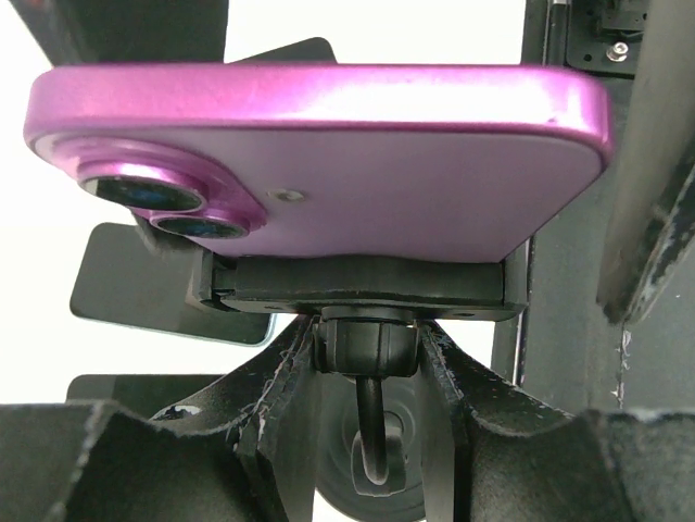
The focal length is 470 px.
i need the depth for point x=620, y=60
Round it. -> It's about 33 centimetres away.
What's nearer the camera in this picture, point x=26, y=309 or point x=681, y=336? -> point x=681, y=336
How far apart are point x=620, y=60 and point x=691, y=362 in real space, point to point? Round it. -> 21 centimetres
What's the length of the vector from point x=150, y=48 to point x=55, y=385? Round it. -> That's roughly 31 centimetres.
